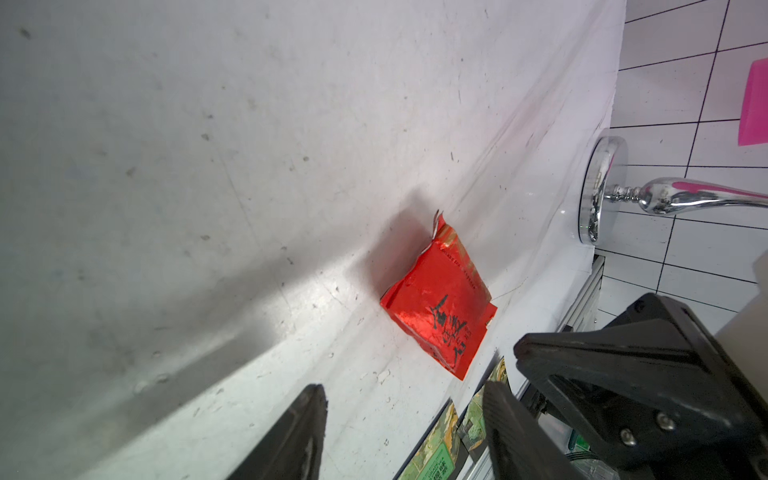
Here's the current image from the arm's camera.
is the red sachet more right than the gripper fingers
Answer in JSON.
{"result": true}
